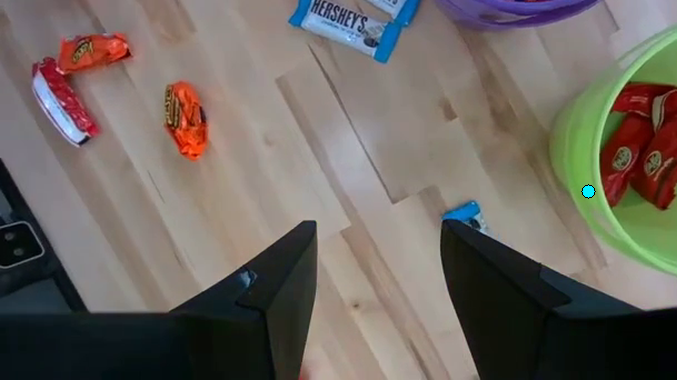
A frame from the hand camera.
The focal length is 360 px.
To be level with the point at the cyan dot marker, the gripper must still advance 10.0 centimetres.
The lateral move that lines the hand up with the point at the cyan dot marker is 12.8 centimetres right.
